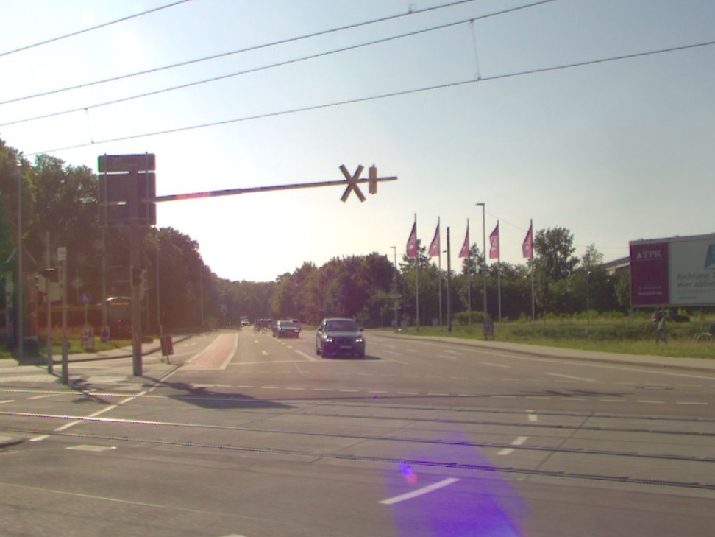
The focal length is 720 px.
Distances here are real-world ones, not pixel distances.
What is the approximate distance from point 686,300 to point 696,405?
33.8m

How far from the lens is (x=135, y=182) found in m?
21.7

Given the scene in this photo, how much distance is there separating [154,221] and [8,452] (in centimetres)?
1378

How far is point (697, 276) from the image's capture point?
44352 millimetres

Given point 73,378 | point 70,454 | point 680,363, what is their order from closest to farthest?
point 70,454
point 73,378
point 680,363

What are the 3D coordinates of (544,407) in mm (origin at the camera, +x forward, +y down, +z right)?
(13378, 2472, 3429)

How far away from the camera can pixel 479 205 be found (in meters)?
48.6

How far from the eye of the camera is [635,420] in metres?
11.8

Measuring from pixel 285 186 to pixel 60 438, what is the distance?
13395 millimetres

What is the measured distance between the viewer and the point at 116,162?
22.3 metres

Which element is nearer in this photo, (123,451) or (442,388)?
(123,451)

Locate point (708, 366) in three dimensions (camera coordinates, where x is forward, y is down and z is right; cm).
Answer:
(2323, 300, 1099)

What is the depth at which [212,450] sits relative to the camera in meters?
9.16

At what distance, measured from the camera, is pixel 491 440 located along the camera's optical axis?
9.98 meters

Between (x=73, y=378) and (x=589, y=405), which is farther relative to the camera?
(x=73, y=378)

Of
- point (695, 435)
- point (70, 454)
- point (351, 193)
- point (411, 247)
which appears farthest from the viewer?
point (411, 247)

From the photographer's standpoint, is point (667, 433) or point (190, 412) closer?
point (667, 433)

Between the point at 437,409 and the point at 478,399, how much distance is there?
1.67m

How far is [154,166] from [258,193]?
10.9ft

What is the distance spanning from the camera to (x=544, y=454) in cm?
884

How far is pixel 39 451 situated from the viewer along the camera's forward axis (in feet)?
28.9

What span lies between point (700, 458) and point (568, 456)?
1.49m

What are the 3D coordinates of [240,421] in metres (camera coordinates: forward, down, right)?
(11.82, 2.45, -1.97)
